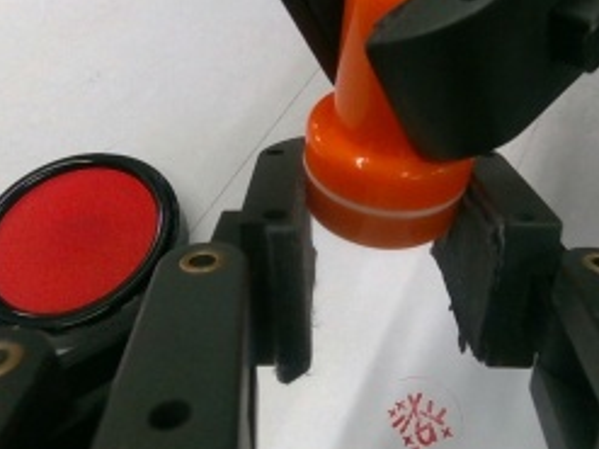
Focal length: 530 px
<question>Which one is more distant from the lens: the spot at pixel (x=151, y=343) or the spot at pixel (x=6, y=236)? Answer in a sentence.</question>
<answer>The spot at pixel (x=6, y=236) is further away.</answer>
<question>which one is more distant the spot at pixel (x=229, y=175) or the spot at pixel (x=335, y=144)
Answer in a sentence.</question>
<answer>The spot at pixel (x=229, y=175) is deeper.</answer>
<question>Under 50 centimeters from the camera, the spot at pixel (x=3, y=27)? Yes or no?</question>
<answer>yes</answer>
<question>How far from the camera would you say the spot at pixel (x=83, y=27) is? Tell me briefly.</question>
<answer>26.1 centimeters or so.</answer>
<question>Let me know the depth of the spot at pixel (x=90, y=166). Tell me briefly.</question>
<answer>19.3 centimeters or so.</answer>
